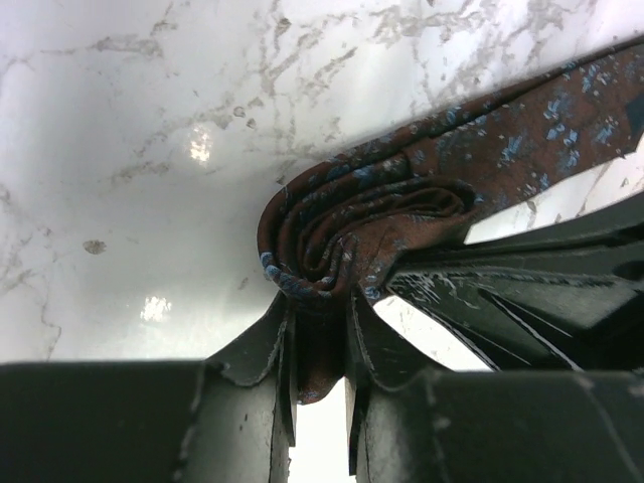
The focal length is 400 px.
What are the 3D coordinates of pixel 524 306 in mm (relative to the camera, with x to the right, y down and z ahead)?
(71, 23, 142)

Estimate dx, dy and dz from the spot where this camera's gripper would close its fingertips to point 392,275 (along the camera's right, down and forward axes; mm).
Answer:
(27, -6, 6)

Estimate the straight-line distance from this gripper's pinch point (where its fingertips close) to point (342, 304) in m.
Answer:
0.023

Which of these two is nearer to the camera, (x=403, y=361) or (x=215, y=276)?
(x=403, y=361)

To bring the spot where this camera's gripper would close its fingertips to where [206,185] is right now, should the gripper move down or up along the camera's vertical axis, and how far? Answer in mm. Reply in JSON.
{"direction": "up", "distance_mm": 38}

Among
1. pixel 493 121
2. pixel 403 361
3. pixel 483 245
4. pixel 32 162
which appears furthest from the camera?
pixel 493 121

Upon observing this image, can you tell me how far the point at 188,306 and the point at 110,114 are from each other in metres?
0.070

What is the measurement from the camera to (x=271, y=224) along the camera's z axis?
14.4cm

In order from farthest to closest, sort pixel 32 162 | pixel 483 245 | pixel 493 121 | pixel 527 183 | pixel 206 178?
1. pixel 527 183
2. pixel 493 121
3. pixel 483 245
4. pixel 206 178
5. pixel 32 162

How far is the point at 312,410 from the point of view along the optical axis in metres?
0.213

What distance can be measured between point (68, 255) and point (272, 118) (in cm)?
7.6

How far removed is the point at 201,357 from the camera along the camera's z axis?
0.517ft

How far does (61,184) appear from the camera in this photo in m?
0.107

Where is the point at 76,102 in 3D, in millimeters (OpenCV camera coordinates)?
(-66, -37, 102)

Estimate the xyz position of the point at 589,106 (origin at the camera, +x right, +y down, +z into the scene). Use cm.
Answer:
(14.6, -7.7, 21.8)

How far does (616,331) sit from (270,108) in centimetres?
13.9

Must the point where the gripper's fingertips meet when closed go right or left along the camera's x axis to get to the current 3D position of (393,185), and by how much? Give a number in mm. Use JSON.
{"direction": "right", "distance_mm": 29}

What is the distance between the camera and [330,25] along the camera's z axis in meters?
0.131

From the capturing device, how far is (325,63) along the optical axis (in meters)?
0.136

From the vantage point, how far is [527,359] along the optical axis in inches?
5.83

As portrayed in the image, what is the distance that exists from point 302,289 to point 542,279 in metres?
0.080

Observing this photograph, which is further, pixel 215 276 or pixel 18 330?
pixel 215 276

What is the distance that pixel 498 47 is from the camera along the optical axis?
178 mm

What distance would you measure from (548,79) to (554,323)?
13.3cm

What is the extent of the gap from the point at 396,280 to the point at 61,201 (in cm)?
11.5

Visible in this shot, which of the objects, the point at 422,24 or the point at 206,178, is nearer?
the point at 206,178

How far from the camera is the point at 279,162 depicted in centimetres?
14.1
